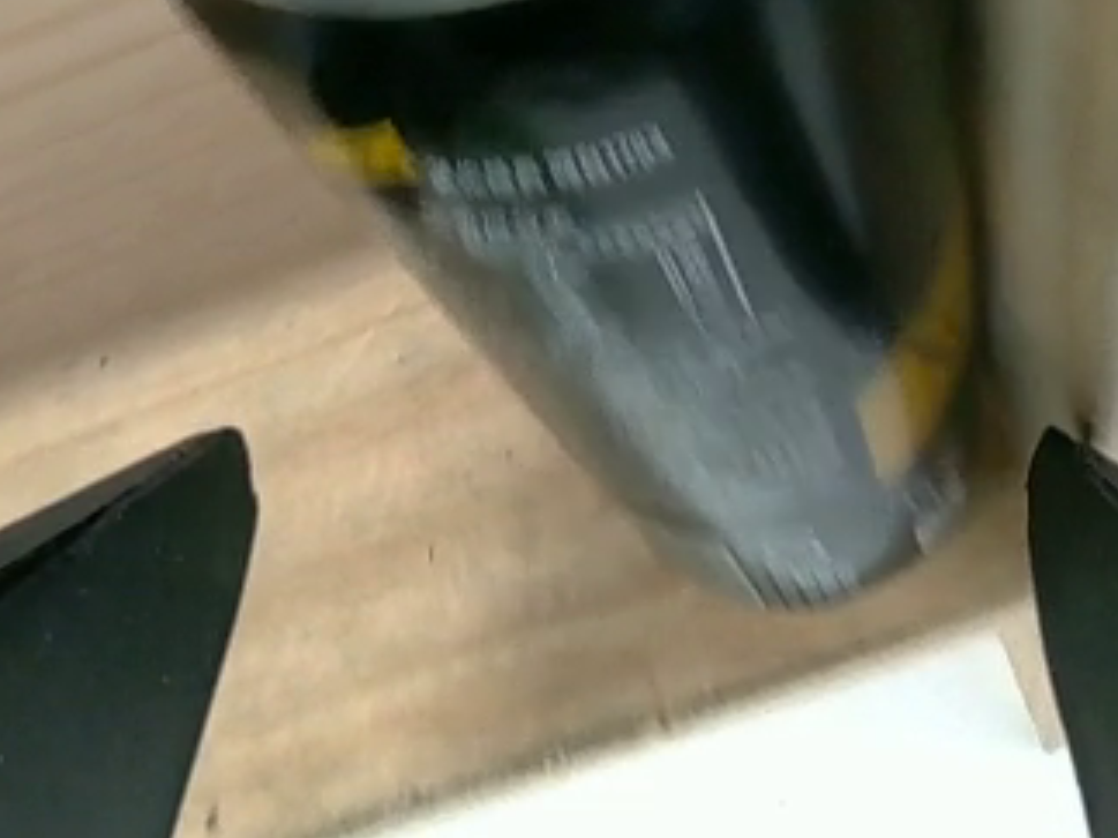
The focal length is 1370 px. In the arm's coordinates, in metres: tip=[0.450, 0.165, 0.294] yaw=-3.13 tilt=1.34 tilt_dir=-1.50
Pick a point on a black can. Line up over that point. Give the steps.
Black can: at (586, 70)
Where the gripper would land: (634, 473)
Gap right in the picture: about 0.018 m (as if seen from straight overhead; perspective puts the point's pixel left of the landing spot)
Gap up in the picture: about 0.000 m
Picture right, in the arm's axes = (cos(yaw), sin(yaw)) = (cos(-3.13), sin(-3.13)) = (-1.000, -0.012)
Picture up, in the arm's axes = (-sin(yaw), cos(yaw)) = (0.012, -1.000)
Move = gap right * picture right + gap up * picture up = 0.018 * (-1.000, -0.012) + 0.000 * (0.012, -1.000) = (-0.018, 0.000) m
Goal = tip + move = (0.450, 0.165) + (-0.018, 0.000) = (0.432, 0.165) m
Distance to move = sqrt((-0.018)^2 + 0.000^2) = 0.018 m
Already lined up (within 0.02 m)? 0.018 < 0.02, so yes
